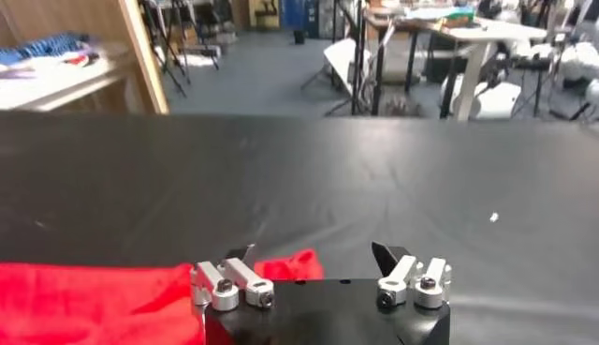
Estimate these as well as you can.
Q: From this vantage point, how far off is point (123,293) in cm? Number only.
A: 23
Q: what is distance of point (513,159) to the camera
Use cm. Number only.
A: 40
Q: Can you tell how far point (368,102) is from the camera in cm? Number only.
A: 214
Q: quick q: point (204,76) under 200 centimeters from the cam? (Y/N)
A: N.
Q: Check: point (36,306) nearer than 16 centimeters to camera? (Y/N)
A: N.
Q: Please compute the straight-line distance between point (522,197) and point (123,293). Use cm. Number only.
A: 40
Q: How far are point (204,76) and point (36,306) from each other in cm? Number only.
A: 393
